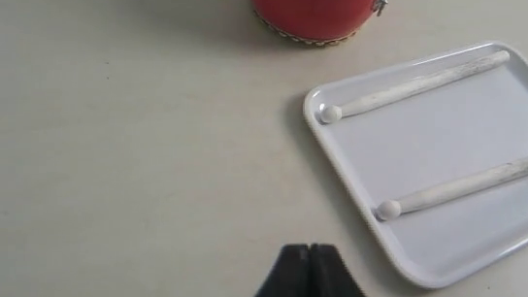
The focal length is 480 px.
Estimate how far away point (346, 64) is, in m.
0.459
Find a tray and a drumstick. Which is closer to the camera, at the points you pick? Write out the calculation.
Tray: at (499, 115), depth ≈ 46.2 cm
Drumstick: at (451, 190), depth ≈ 39.9 cm
Compare the depths: 39.9 < 46.2
Answer: drumstick
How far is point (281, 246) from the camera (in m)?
0.344
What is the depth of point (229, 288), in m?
0.319
